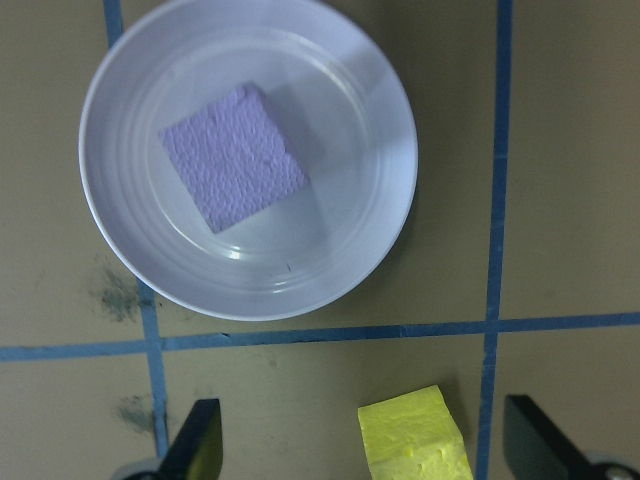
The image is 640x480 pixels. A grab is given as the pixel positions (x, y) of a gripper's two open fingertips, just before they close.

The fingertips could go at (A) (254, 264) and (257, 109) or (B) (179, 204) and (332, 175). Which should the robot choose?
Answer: B

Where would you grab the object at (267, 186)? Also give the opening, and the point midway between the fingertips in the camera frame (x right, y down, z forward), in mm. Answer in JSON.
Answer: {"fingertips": [[179, 189], [304, 122]], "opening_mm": 80, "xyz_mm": [-47, -45, 258]}

